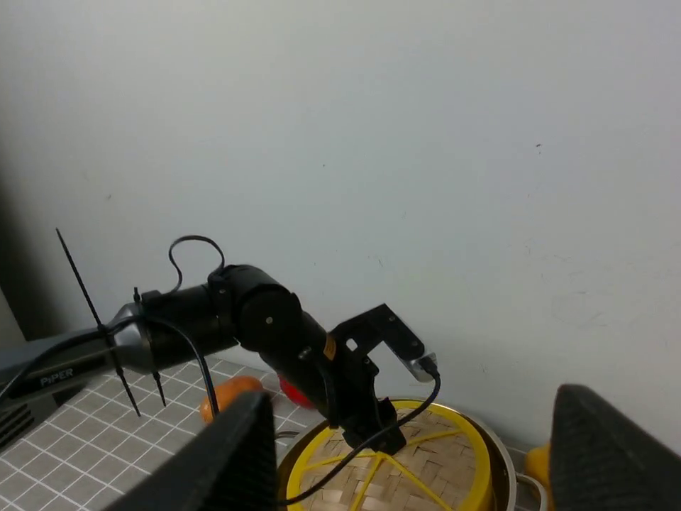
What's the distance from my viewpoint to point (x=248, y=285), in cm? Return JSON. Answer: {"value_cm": 52.4}
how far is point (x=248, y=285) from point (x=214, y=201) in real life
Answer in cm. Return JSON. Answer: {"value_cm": 40.1}
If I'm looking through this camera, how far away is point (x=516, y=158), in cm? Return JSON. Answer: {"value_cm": 64.0}
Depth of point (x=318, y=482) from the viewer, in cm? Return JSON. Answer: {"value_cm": 68.5}
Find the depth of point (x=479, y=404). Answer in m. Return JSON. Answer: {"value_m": 0.841}
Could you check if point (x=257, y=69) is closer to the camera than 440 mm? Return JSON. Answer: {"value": false}
